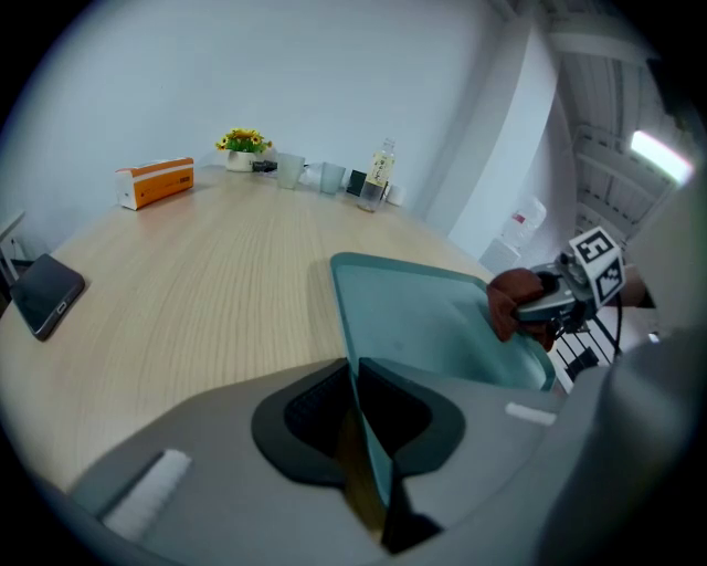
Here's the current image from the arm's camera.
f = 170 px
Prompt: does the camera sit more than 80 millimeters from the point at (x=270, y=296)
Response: Yes

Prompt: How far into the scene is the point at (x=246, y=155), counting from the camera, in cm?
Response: Roughly 47.2 centimeters

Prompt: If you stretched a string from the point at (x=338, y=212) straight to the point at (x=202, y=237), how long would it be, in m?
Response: Roughly 0.288 meters

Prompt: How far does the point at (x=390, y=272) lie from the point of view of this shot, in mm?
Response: Roughly 235 millimeters

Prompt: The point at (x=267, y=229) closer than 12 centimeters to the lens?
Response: No

